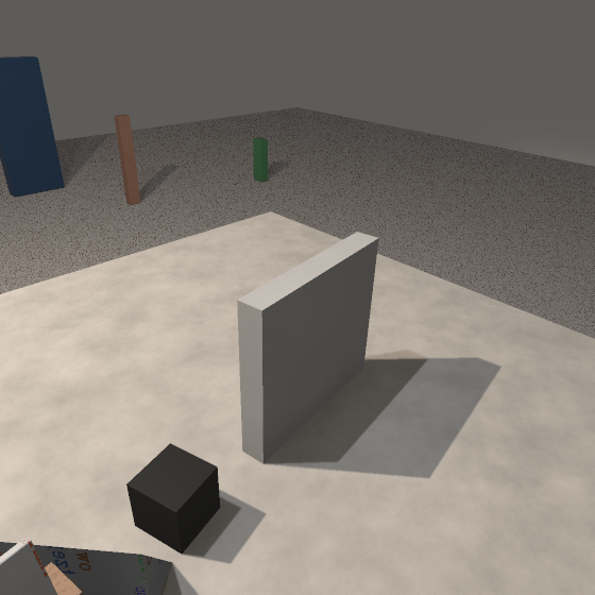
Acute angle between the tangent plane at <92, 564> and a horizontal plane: 90°
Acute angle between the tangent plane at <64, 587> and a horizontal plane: 0°
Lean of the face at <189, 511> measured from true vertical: 0°
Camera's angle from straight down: 60°
